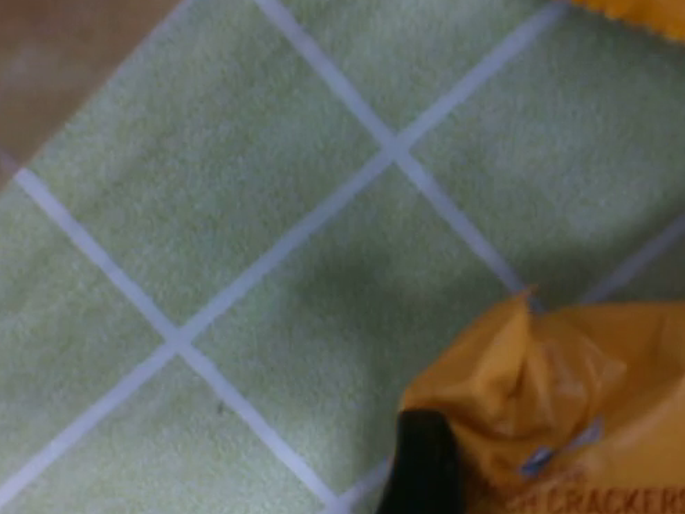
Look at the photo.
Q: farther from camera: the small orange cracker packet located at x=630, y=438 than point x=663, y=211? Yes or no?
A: No.
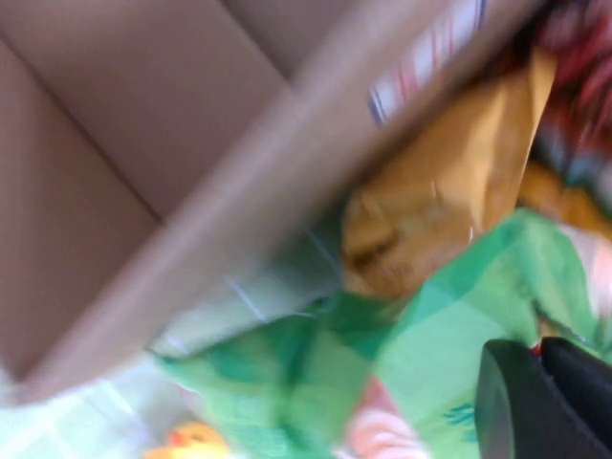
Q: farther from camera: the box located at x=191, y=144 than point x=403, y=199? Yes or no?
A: Yes.
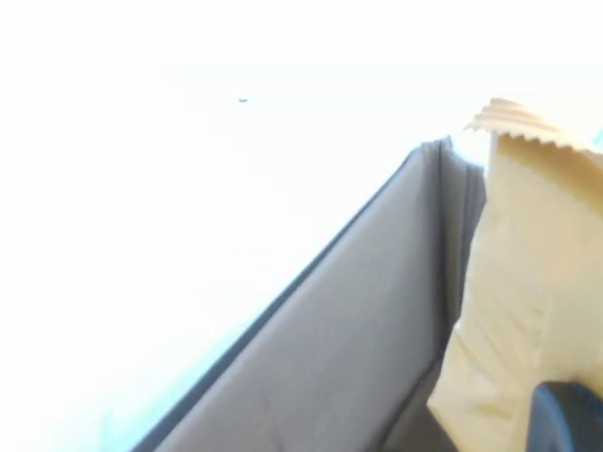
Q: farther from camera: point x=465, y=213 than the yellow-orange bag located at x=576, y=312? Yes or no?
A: Yes.
